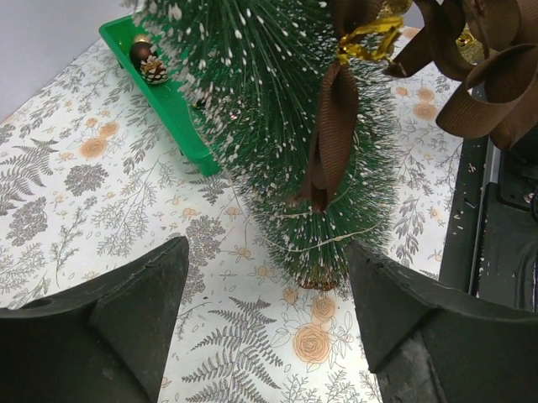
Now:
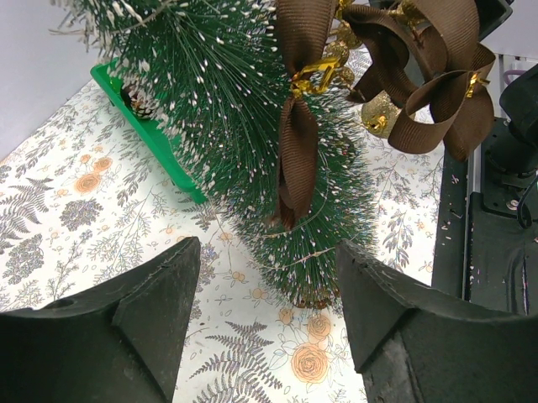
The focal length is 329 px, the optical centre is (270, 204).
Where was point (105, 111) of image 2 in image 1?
[113, 73]
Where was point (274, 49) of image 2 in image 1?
[323, 4]
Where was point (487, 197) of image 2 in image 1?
[504, 189]
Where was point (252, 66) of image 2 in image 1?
[295, 24]
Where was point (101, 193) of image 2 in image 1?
[107, 159]
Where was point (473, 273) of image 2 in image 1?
[483, 265]
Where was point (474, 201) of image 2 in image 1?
[490, 191]
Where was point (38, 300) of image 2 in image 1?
[41, 263]
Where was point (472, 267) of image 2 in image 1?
[482, 259]
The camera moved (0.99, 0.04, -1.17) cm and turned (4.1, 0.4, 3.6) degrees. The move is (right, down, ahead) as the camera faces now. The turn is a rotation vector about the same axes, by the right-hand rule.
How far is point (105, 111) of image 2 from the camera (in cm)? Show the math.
In image 1: (113, 73)
Lens distortion: small
Corrected for the turn = (113, 73) rotated by (-4.1, -0.4, -3.6) degrees = (107, 109)
Shift in x = 107 - 105 = 2 px, too small to triangulate
Depth ~ 62.2 cm
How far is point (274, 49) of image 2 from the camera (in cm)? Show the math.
In image 1: (323, 4)
Lens distortion: small
Corrected for the turn = (323, 4) rotated by (-4.1, -0.4, -3.6) degrees = (307, 32)
Shift in x = 307 - 274 = 33 px
Pixels from centre = 307 - 270 = 37 px
Depth = (focal length * move right - pixels from centre * move ahead) / shift = (329 * 0.99 - 37 * (-1.17)) / 33 = (325.71 - (-43.29)) / 33 = 369 / 33 = 11.2 cm
